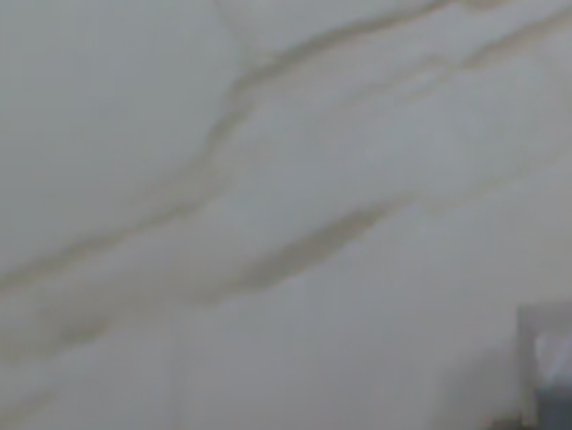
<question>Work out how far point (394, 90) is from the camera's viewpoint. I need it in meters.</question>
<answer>Point (394, 90) sits about 0.319 m away.</answer>
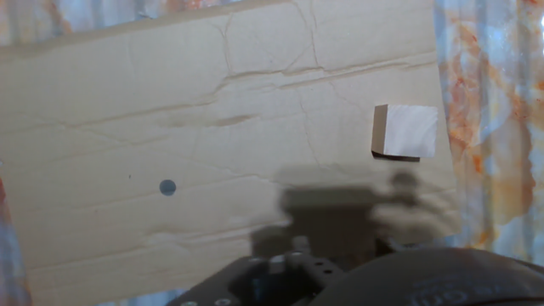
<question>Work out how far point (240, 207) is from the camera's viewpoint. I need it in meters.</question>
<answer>Point (240, 207) sits about 0.424 m away.</answer>
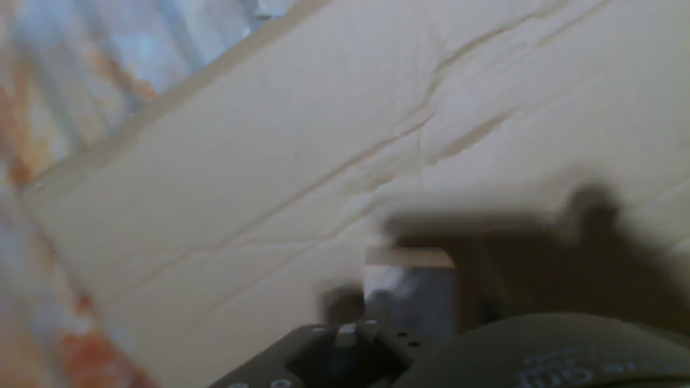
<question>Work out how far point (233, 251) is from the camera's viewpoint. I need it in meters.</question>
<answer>Point (233, 251) sits about 0.306 m away.</answer>
